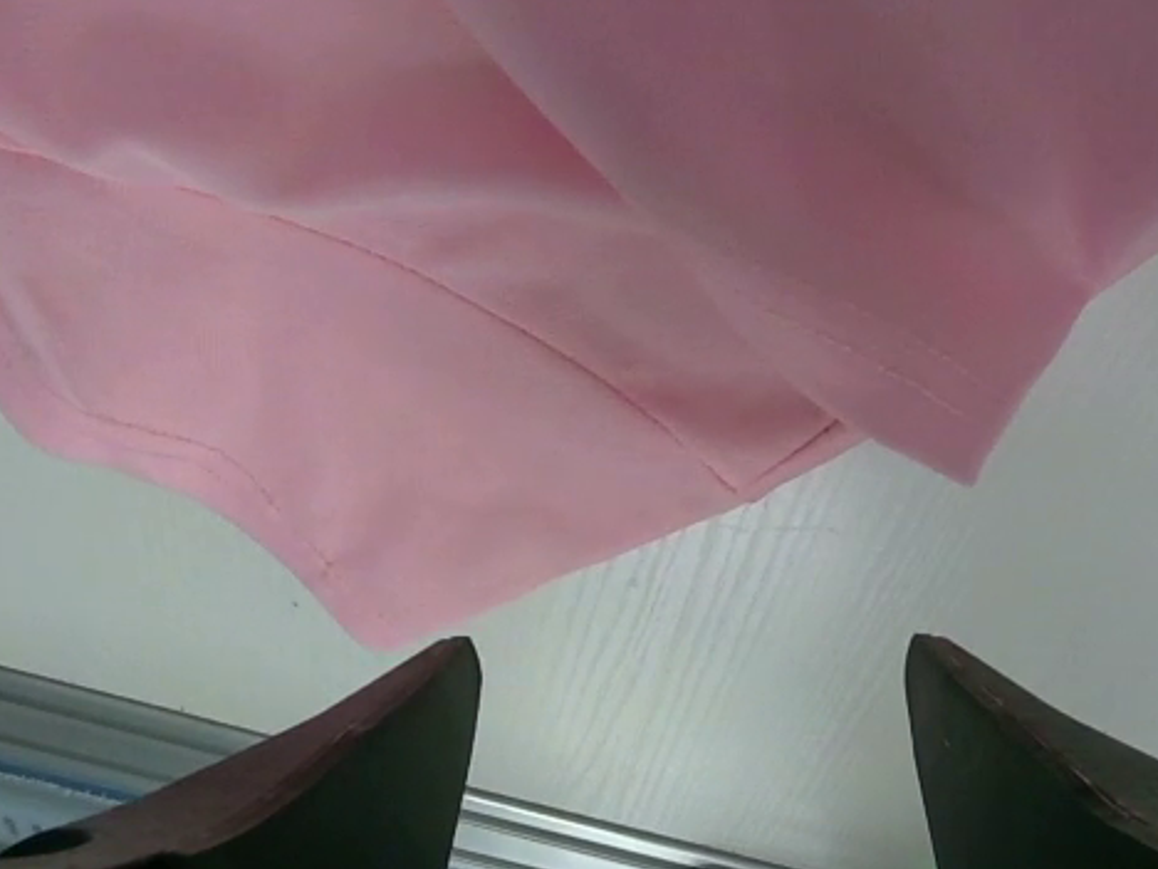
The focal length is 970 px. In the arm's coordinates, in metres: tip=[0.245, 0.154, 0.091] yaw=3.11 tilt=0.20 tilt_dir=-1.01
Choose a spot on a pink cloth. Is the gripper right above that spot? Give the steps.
Pink cloth: at (466, 256)
Where the gripper would land: (733, 381)
Gap right in the picture ≈ -0.055 m
Gap up in the picture ≈ 0.026 m
Picture right, in the arm's axes = (cos(yaw), sin(yaw)) = (cos(3.11), sin(3.11)) = (-1.000, 0.032)
Picture up, in the arm's axes = (-sin(yaw), cos(yaw)) = (-0.032, -1.000)
Move = gap right × picture right + gap up × picture up = -0.055 × (-1.000, 0.032) + 0.026 × (-0.032, -1.000) = (0.054, -0.028) m
Goal = tip + move = (0.245, 0.154) + (0.054, -0.028) = (0.299, 0.126) m
Distance to move = √(0.054² + (-0.028)²) = 0.061 m
Lined up (within 0.02 m)? 0.061 ≥ 0.02, so no
